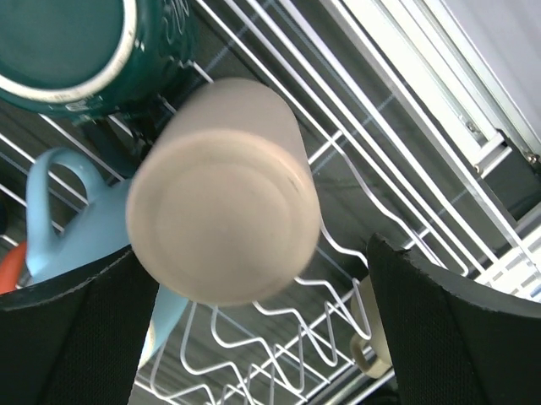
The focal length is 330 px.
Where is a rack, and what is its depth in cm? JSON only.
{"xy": [264, 366], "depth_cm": 32.0}
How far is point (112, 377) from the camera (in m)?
0.101
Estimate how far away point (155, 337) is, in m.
0.151
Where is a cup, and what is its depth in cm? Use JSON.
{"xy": [224, 215], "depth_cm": 9.4}
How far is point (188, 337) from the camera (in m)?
0.302
